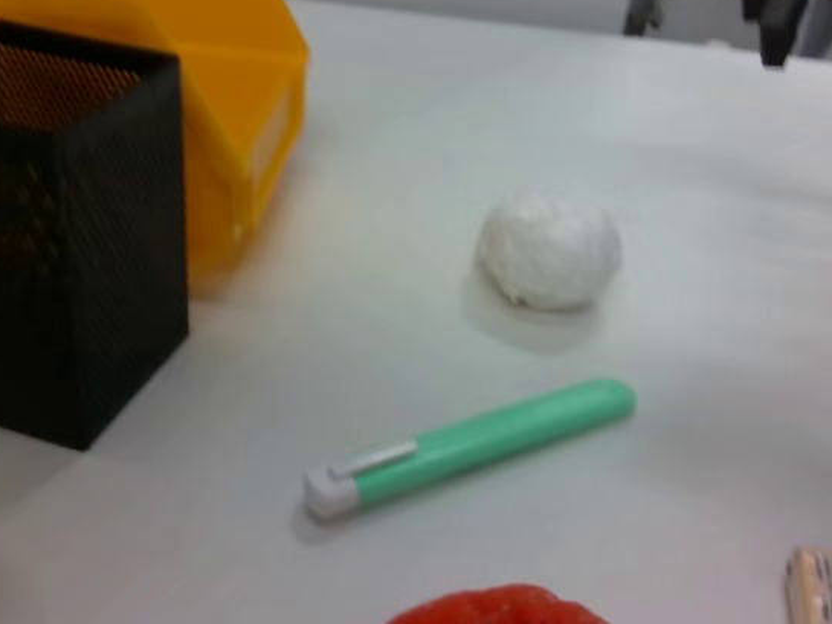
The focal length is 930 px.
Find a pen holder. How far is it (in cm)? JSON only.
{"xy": [20, 147], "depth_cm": 24.8}
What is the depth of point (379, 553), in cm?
27.1
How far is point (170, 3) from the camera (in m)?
0.447
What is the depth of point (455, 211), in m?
0.455
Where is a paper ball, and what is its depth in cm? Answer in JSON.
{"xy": [550, 254], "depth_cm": 36.0}
